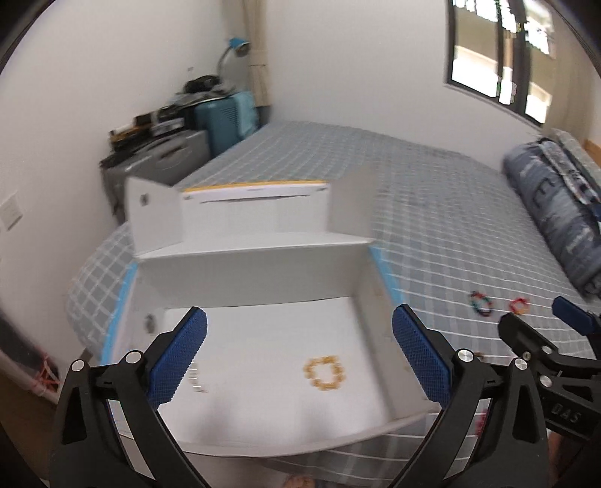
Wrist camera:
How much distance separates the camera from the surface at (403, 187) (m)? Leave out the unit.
0.741
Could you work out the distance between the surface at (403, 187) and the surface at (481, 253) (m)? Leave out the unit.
0.366
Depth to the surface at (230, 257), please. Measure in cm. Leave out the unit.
28.6
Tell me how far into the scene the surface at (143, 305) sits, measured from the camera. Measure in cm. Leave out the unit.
25.9
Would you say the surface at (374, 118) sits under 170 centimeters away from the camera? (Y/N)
Y
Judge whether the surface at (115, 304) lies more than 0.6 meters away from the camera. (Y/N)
N
